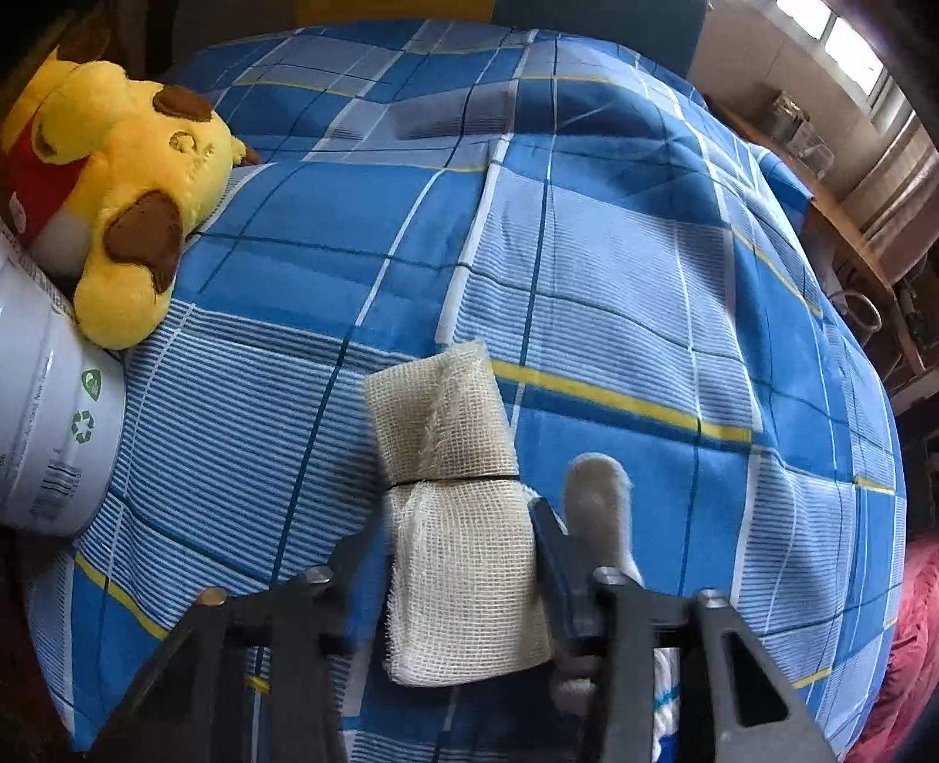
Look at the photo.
<question>I'm curious how wide the cream gauze roll is.
A. 20 mm B. 39 mm</question>
<answer>B.</answer>
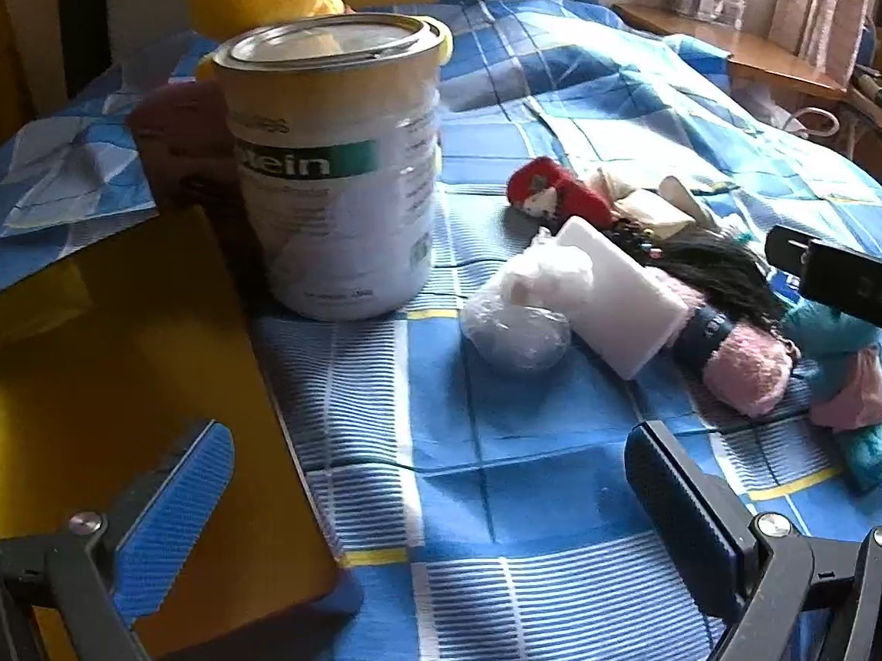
<question>I'm curious how wide the plastic bag is.
A. 420 mm B. 56 mm C. 110 mm D. 215 mm</question>
<answer>B.</answer>
